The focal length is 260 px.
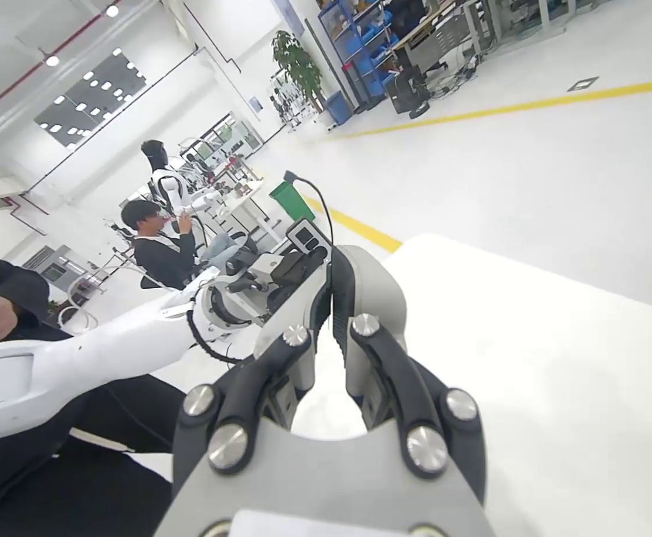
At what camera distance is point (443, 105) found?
2.831 m

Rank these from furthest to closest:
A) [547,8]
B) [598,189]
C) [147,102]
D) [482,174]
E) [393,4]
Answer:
[147,102]
[393,4]
[547,8]
[482,174]
[598,189]

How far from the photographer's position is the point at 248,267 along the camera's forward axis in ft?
0.722

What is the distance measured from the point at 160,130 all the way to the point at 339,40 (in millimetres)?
3873

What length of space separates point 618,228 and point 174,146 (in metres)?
6.683

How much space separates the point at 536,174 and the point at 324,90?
4677 millimetres

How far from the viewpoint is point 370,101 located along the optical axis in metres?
4.577

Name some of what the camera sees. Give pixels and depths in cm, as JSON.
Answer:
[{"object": "green bin", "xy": [289, 200], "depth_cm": 264.0}, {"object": "green plant", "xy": [299, 67], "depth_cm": 457.7}]

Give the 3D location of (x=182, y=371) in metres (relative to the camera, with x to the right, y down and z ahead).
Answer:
(-1.220, 0.875, 2.269)

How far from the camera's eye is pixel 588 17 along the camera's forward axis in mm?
2191

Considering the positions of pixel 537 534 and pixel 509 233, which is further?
pixel 509 233

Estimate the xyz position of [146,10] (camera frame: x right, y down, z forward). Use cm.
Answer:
(-320.2, -462.7, 459.6)

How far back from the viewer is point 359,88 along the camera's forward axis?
4509 mm

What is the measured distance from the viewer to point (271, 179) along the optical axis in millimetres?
4902

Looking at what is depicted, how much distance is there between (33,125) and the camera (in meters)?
4.475

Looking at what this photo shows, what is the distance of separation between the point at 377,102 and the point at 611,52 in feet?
10.917

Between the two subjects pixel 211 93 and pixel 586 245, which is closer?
pixel 586 245

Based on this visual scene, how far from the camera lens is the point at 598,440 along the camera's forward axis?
0.801 ft
